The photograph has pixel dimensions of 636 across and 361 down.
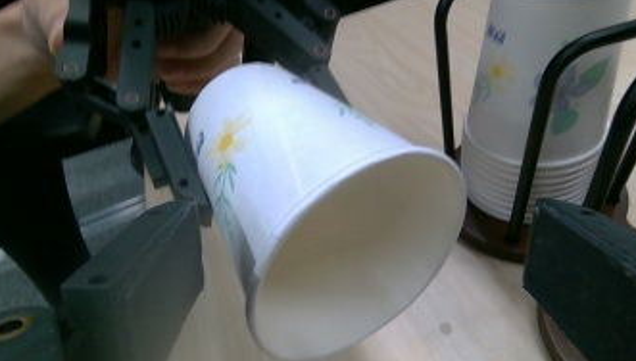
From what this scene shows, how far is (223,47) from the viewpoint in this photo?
211mm

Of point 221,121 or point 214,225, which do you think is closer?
point 221,121

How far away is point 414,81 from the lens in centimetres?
38.1

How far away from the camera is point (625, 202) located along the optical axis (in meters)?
0.232

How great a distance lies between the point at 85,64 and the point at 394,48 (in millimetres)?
345

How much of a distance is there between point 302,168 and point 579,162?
171 millimetres

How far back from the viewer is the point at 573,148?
0.646 ft

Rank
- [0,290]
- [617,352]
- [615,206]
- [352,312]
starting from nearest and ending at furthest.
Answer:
1. [617,352]
2. [352,312]
3. [615,206]
4. [0,290]

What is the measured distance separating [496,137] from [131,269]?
0.619ft

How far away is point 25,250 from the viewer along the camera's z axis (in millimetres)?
429

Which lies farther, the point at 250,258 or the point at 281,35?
the point at 281,35

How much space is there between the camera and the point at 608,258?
2.67 inches

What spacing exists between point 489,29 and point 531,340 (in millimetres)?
149

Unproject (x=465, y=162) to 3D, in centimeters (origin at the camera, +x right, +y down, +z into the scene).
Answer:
(8.6, -1.1, 24.1)

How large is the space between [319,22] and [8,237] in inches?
15.76

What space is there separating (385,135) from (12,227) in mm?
436

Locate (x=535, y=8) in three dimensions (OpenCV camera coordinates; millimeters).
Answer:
(87, -69, 166)

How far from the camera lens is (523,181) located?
0.193 meters

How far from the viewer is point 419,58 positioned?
0.409 meters

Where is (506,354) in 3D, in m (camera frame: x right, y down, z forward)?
(0.090, 0.083, 0.194)

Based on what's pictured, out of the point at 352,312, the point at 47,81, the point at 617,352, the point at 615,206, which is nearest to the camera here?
the point at 617,352

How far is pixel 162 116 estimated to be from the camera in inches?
5.56

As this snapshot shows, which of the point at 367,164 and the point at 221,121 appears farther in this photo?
the point at 221,121
